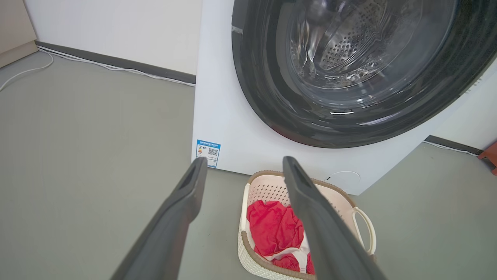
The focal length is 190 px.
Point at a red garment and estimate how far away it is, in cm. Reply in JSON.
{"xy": [277, 228], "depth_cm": 48.1}
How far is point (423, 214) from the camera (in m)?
0.67
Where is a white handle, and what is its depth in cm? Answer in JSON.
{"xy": [358, 210], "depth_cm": 45.0}
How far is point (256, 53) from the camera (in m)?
0.34
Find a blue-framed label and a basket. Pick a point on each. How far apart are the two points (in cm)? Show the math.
Blue-framed label: at (207, 148), depth ≈ 53.7 cm
Basket: at (265, 187), depth ≈ 50.3 cm
Difference across the image ≈ 18.9 cm
Depth difference = 53.7 - 50.3 = 3.4 cm
Straight-line distance = √(difference across the image² + depth difference²) = √(18.9² + 3.4²) = 19.2 cm
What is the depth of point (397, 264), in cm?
50.7
